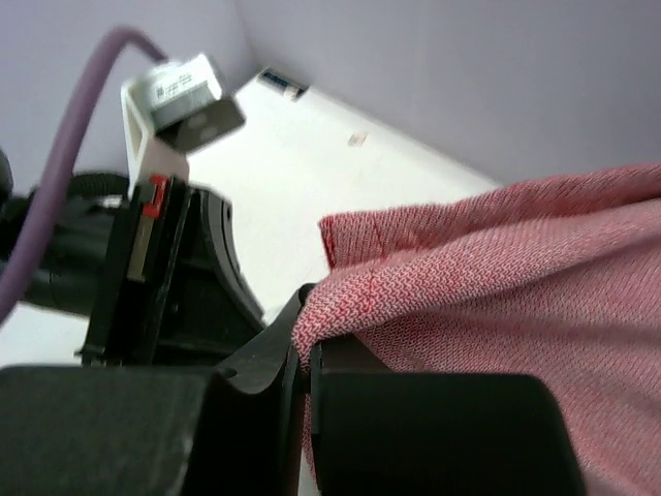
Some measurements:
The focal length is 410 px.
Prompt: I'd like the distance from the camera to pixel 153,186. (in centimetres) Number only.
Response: 18

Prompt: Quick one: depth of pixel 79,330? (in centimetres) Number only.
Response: 57

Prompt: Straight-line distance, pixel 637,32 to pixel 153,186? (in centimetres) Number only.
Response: 43

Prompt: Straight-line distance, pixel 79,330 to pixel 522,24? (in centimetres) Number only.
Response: 68

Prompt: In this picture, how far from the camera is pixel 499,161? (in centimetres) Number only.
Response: 58

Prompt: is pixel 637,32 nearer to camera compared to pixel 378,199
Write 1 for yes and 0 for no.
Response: 1

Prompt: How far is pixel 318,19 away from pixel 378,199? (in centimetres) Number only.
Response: 29

